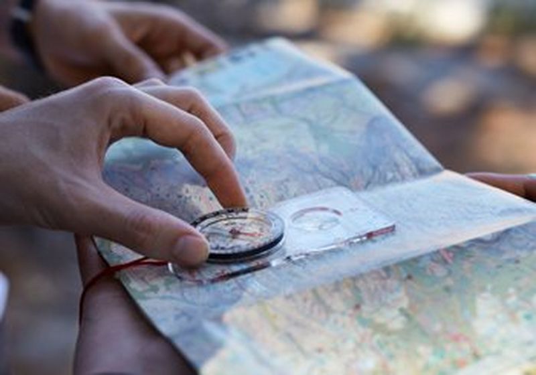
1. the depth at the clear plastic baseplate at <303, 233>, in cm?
approximately 67.0 centimetres
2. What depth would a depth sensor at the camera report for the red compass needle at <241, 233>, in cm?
approximately 66.4 centimetres
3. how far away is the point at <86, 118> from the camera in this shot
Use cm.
approximately 67.9 centimetres
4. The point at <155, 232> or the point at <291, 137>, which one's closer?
the point at <155, 232>
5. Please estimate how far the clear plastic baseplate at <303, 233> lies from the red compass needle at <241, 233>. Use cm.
approximately 3.1 centimetres
